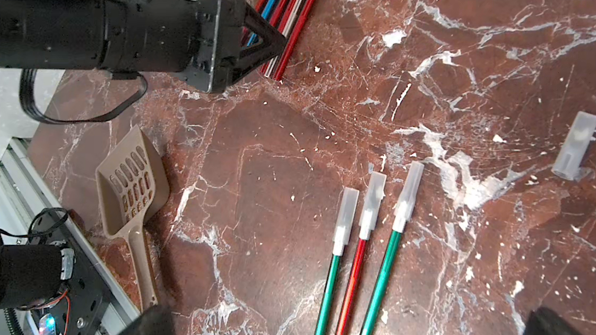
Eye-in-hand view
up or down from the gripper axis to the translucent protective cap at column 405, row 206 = Down.
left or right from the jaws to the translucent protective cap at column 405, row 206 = Right.
